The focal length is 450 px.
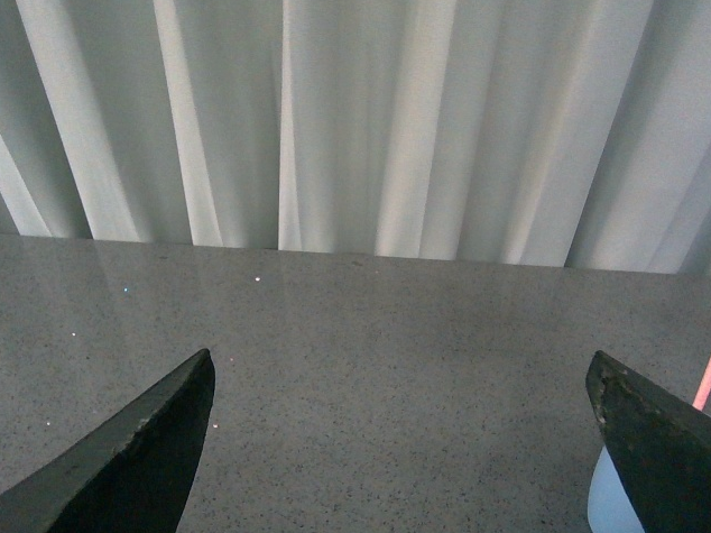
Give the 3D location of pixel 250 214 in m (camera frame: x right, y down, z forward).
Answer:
(-0.161, -0.079, 0.689)

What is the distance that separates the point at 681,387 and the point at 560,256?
254 millimetres

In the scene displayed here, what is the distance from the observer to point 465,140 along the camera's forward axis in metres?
0.580

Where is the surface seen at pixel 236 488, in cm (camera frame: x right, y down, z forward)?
(-9.5, 17.7, 35.3)

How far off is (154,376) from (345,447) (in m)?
0.215

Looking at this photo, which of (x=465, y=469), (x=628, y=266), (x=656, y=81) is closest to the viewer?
(x=465, y=469)

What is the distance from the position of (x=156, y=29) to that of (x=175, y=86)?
2.77 inches

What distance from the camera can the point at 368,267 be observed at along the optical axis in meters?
0.661

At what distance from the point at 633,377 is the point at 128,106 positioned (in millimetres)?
674

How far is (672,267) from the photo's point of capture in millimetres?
672

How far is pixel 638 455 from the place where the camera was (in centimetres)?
8.3

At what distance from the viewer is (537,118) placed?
0.574m

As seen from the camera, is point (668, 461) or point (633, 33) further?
point (633, 33)

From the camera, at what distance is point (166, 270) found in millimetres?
637

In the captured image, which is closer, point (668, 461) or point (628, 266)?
point (668, 461)

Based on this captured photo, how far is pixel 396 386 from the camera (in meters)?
0.455

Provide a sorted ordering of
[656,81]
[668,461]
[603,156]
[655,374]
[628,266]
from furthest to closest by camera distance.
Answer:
[628,266] > [603,156] > [656,81] > [655,374] > [668,461]

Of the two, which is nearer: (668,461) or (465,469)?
(668,461)

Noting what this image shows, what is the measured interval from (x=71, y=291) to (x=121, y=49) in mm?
318

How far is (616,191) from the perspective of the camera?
61.6cm

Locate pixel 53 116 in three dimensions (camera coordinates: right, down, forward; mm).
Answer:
(-427, -212, 629)

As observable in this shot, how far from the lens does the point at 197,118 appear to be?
1.862 ft

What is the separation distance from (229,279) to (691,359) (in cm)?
57.8
